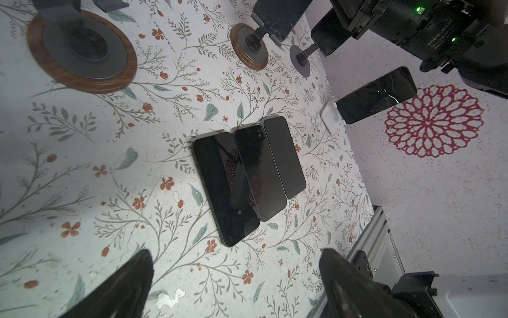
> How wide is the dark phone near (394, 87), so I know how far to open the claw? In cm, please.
6.8 cm.
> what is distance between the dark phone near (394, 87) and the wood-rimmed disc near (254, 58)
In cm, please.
31.8 cm.
